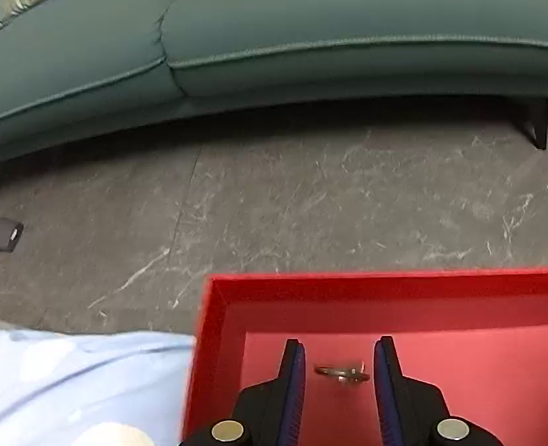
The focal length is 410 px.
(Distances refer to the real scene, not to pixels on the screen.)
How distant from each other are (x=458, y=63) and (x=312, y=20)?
8.63 inches

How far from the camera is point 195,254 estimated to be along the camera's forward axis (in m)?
0.724

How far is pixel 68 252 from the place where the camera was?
804 millimetres

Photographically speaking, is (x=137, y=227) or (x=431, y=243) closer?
(x=431, y=243)

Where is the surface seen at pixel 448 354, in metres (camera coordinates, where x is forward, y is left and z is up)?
(0.156, -0.073, -0.056)

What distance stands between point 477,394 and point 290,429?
10.5 centimetres

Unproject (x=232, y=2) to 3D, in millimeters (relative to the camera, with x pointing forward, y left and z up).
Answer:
(546, 73, 326)

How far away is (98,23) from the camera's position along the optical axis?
23.96 inches

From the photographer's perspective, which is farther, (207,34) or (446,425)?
(207,34)

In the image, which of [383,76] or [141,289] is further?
[141,289]

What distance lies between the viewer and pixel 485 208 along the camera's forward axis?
65.4cm

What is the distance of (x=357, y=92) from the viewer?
618mm

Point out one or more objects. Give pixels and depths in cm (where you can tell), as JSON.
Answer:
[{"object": "silver ring", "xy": [342, 373]}, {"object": "red tray", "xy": [471, 287], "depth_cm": 13.5}, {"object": "teal sofa", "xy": [379, 7], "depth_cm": 49.8}]

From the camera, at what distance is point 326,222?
706mm

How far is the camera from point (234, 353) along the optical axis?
0.165 metres

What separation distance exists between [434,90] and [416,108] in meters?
0.276

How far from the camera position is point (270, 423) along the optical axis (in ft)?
0.257

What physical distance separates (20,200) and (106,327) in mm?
569
